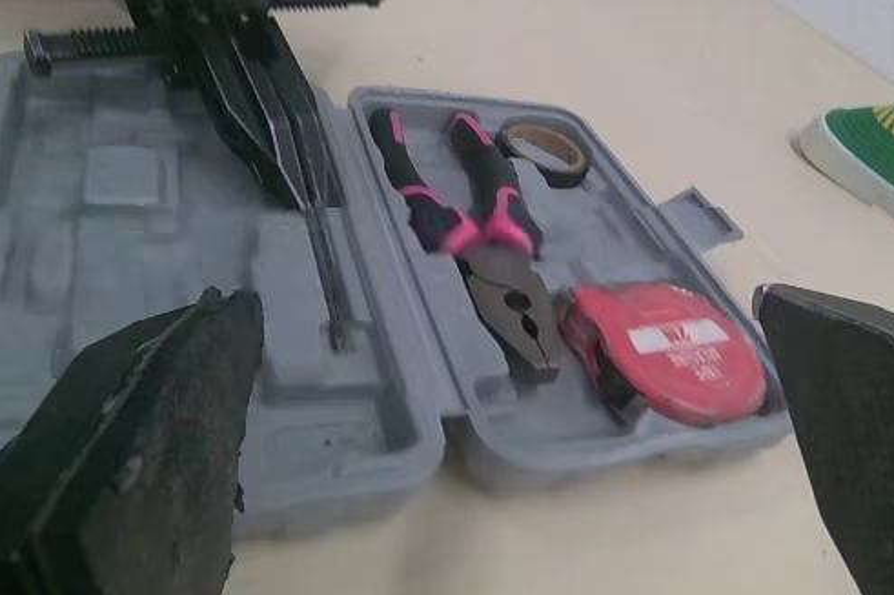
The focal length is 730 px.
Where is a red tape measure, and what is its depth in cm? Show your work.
Pixel: (656, 350)
Edge pixels: (578, 354), (754, 354)
Size in pixels = 754 - 578 = 176 px
Real size: about 5.9 cm
Depth = focal length * real size / size in pixels = 730 * 5.9 / 176 = 24.5 cm
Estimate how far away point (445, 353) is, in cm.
19.9
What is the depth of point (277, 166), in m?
0.235
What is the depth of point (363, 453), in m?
0.174
